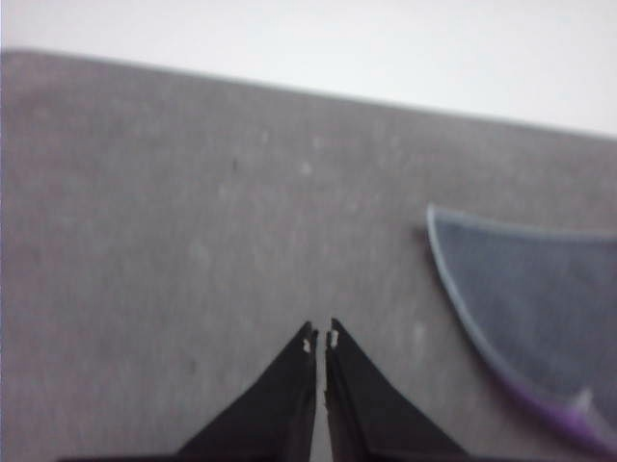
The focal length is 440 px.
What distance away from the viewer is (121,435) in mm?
209

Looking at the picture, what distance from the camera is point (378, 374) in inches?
3.70

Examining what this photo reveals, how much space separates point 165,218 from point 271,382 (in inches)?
11.56

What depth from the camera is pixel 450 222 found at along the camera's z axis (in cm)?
43.3

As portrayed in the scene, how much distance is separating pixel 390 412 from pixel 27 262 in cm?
29.4

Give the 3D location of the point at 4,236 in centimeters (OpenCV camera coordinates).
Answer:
(-21.9, 0.4, 30.4)

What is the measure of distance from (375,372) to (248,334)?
191 mm

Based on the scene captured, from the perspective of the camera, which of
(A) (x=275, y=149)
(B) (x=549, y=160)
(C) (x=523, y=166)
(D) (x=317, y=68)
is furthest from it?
(D) (x=317, y=68)

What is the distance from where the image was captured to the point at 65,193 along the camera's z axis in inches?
14.10

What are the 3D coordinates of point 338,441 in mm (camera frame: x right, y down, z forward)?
(4, 44, 91)

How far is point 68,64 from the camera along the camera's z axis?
0.60m

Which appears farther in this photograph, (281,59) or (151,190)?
(281,59)

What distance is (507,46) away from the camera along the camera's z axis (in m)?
0.69

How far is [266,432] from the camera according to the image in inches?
2.87

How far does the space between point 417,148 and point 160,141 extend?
322 millimetres

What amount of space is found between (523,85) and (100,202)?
0.67 metres

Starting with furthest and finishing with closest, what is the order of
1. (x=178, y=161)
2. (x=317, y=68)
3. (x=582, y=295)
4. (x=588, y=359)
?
(x=317, y=68) > (x=178, y=161) > (x=582, y=295) > (x=588, y=359)

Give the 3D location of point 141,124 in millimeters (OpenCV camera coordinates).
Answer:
(-201, -119, 493)

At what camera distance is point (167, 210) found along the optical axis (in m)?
0.37

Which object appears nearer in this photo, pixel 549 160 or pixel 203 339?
pixel 203 339

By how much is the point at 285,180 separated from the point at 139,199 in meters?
0.14

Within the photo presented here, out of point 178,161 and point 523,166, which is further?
point 523,166

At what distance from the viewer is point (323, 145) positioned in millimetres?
538
